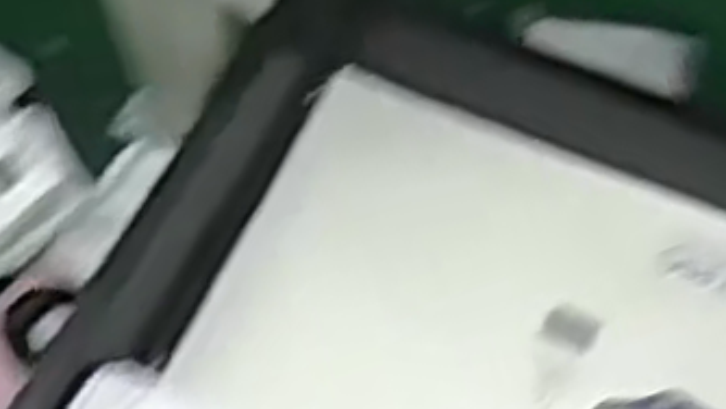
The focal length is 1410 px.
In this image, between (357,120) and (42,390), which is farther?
(357,120)

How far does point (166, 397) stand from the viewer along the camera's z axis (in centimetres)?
69.0

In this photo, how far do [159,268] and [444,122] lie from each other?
0.580 feet

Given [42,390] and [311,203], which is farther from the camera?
[311,203]

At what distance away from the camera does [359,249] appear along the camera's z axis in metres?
0.77

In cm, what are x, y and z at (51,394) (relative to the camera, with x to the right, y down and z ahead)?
(-14.3, 8.8, 67.3)

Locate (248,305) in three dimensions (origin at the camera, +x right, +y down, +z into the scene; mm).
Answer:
(-59, 53, 753)

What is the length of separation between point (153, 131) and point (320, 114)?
0.10m

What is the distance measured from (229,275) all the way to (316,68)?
122 mm

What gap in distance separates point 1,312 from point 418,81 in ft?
0.82

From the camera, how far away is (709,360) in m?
0.72

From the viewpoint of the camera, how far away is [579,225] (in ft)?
2.51

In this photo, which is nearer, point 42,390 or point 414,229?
point 42,390

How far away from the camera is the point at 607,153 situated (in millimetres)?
772

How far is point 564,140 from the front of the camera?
2.549ft

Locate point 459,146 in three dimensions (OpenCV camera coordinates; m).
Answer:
(0.054, -0.032, 0.783)

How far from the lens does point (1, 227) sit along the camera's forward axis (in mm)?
747

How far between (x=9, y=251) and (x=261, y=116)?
0.480ft

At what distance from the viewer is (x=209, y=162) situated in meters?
0.75

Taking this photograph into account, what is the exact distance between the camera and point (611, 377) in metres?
0.72

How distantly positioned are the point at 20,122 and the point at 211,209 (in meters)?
0.12
